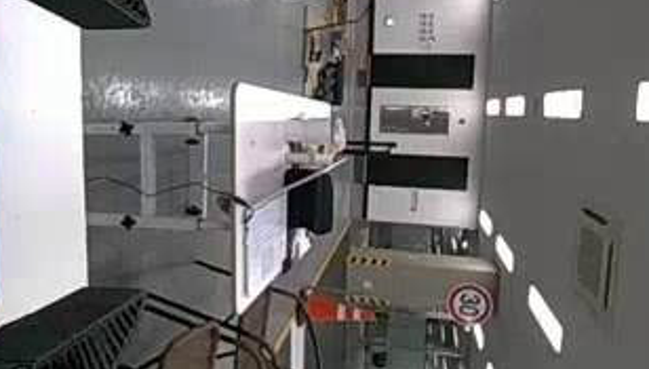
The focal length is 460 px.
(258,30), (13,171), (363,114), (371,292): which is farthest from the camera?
(363,114)

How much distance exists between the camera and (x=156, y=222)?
129.1 centimetres

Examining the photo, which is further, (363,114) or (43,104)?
(363,114)

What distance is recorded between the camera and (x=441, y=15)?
31.263ft

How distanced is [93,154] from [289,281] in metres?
3.558

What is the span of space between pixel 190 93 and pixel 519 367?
5.870m

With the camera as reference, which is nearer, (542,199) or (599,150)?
(599,150)

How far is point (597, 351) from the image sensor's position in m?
3.890

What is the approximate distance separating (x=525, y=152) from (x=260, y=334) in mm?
5507

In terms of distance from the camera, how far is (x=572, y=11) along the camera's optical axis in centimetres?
479.6

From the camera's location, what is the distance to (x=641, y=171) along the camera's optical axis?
10.650 ft

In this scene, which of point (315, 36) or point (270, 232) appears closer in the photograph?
point (270, 232)

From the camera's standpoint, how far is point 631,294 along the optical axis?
11.015ft

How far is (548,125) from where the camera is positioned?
5451mm

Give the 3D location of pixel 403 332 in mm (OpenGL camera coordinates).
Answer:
(1810, -3388, -10713)

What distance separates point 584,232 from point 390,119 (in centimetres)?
616.5

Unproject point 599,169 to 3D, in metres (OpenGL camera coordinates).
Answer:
(2.383, 0.131, -3.970)

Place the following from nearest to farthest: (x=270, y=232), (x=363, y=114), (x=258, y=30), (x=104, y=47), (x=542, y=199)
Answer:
(x=270, y=232), (x=104, y=47), (x=258, y=30), (x=542, y=199), (x=363, y=114)

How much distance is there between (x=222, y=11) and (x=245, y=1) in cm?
38.3

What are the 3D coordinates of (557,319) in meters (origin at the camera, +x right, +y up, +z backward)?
(2.443, -1.415, -4.890)

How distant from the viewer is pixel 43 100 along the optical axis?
17.35 inches

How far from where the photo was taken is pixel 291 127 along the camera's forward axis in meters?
1.508

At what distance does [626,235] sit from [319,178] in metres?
3.017
